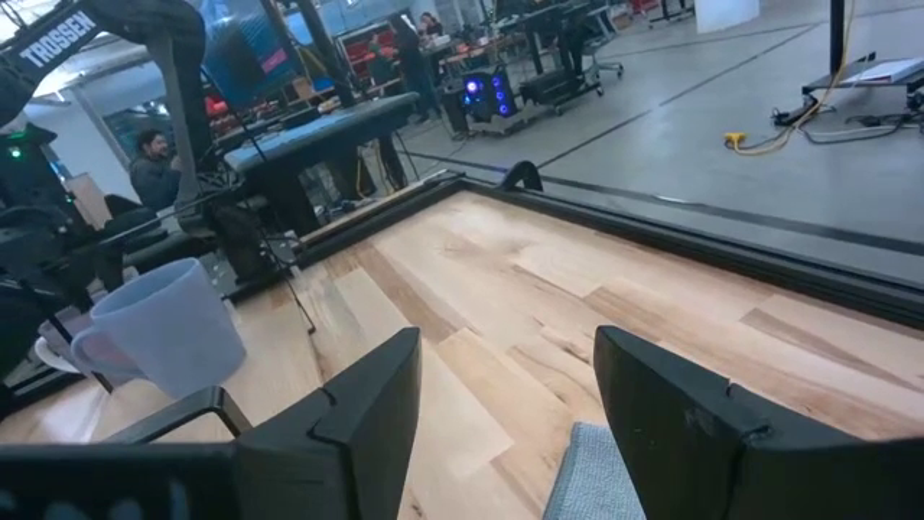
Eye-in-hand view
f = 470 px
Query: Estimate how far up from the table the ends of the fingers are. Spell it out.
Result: eighteen centimetres
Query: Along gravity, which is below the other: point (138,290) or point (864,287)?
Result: point (864,287)
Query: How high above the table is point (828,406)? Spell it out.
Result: zero centimetres
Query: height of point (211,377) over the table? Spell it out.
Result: five centimetres
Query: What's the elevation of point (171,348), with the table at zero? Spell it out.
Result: ten centimetres
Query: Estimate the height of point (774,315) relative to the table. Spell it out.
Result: zero centimetres
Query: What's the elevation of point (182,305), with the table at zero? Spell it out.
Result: twelve centimetres
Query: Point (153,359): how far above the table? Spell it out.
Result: nine centimetres
